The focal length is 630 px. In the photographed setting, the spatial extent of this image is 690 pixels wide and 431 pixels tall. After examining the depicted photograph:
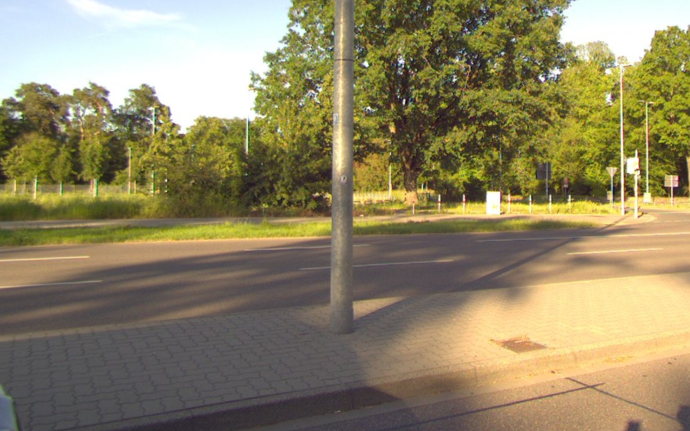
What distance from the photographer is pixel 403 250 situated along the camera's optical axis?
41.2ft

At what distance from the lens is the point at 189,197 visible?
25.7 metres

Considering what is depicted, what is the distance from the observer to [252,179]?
94.0 ft

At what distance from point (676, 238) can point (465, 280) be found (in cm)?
984

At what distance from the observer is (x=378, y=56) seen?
125 ft

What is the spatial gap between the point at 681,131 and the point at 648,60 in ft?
30.4

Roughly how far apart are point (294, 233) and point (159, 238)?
138 inches

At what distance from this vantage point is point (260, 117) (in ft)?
134

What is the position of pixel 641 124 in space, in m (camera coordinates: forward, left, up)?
(73.94, -36.37, 10.65)

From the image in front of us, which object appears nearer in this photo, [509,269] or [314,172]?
[509,269]

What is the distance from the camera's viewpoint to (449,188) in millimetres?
53555

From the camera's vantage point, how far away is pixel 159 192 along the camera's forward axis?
25328 millimetres

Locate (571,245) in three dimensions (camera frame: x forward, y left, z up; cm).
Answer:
(1361, -500, -65)

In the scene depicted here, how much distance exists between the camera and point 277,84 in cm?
3906

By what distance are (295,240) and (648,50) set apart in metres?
73.3

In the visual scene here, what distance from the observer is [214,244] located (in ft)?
45.2

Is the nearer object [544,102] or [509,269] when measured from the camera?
[509,269]

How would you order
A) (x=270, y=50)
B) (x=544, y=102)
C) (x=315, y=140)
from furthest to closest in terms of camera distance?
(x=270, y=50) > (x=544, y=102) > (x=315, y=140)

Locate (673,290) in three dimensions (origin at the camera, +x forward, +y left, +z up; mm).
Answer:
(7218, -3892, -864)

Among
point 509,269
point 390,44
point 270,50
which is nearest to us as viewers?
point 509,269

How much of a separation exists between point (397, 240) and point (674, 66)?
70.9m

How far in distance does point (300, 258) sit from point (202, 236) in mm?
6011

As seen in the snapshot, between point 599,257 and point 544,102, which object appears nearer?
point 599,257
